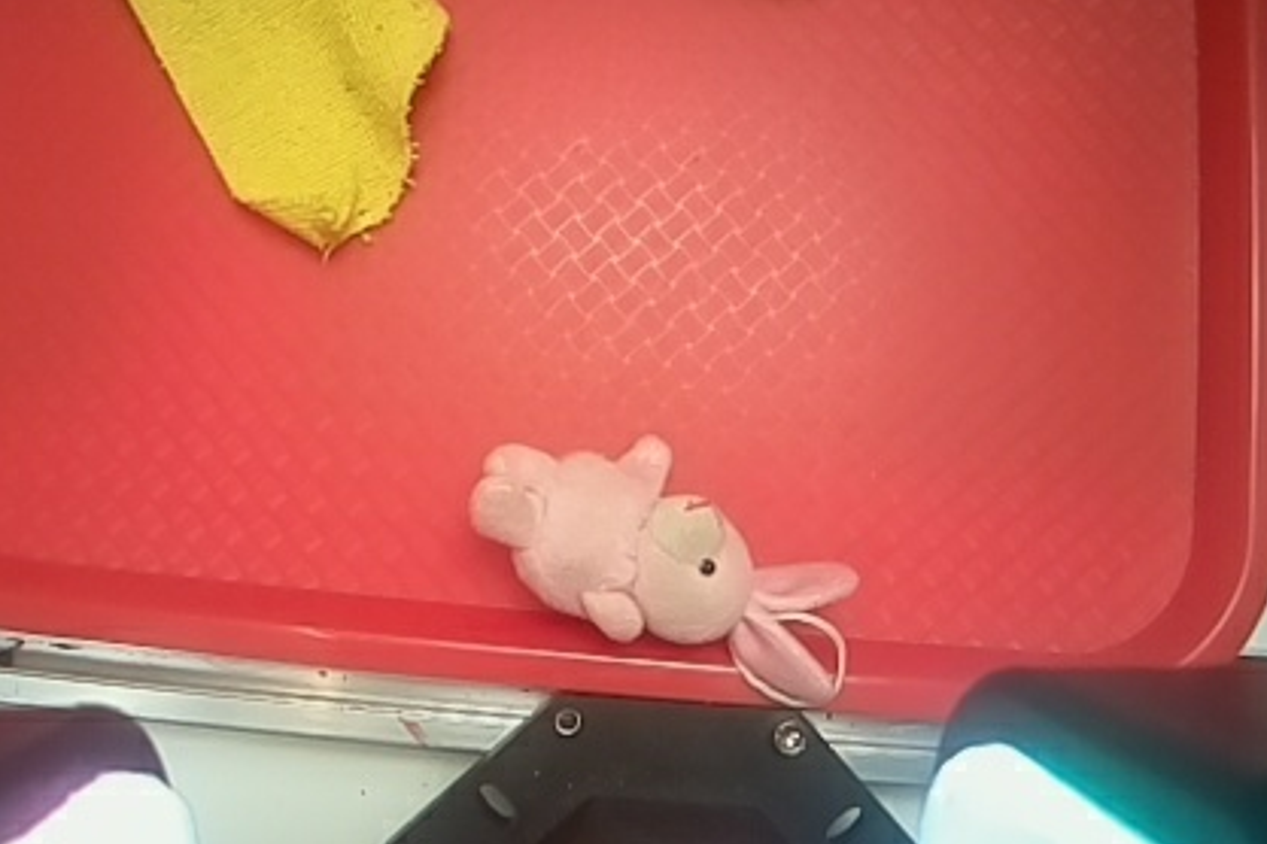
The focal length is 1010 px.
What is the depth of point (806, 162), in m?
0.301
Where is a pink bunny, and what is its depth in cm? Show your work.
Location: (621, 557)
Opposite edges: (627, 640), (703, 501)
Size in the image = sqrt((703 - 627)^2 + (640 - 501)^2) = 158 px
True size ≈ 4.2 cm
Depth = focal length * true size / size in the image = 1010 * 4.2 / 158 = 26.8 cm
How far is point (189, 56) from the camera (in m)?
0.304
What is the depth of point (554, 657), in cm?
27.6
